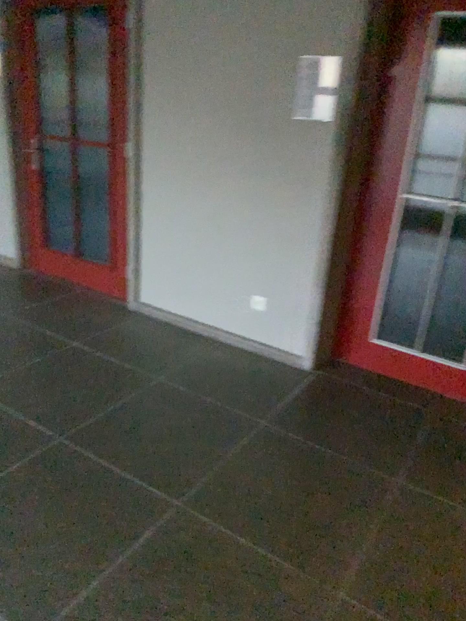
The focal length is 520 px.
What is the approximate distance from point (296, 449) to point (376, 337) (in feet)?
3.44

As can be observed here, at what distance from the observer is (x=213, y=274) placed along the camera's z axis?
11.0 ft

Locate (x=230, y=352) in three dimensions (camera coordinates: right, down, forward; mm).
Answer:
(-10, 304, 3254)

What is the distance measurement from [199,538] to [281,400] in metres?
1.05

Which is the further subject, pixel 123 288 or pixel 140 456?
pixel 123 288

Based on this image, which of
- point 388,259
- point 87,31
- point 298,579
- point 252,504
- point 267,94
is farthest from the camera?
point 87,31

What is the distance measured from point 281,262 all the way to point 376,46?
1230 millimetres

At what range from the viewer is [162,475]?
7.02 feet

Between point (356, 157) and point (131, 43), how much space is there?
5.13 feet

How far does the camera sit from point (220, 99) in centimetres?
298

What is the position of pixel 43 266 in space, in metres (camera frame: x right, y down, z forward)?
(-1.55, -0.30, 4.23)

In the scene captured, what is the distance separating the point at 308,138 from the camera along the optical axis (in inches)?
110

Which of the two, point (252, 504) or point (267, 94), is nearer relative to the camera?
point (252, 504)

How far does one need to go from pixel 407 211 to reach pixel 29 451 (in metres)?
2.30

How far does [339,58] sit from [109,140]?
160cm

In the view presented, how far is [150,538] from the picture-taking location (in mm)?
1819

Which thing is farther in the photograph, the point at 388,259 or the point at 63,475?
the point at 388,259

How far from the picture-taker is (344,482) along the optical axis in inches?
86.1

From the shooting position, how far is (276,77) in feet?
9.06

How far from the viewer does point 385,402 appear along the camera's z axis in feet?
9.30

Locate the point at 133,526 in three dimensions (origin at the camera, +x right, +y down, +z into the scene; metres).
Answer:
(-0.36, 0.81, 1.87)

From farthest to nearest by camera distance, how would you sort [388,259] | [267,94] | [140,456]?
[388,259] > [267,94] > [140,456]

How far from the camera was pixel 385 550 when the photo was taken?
1872mm
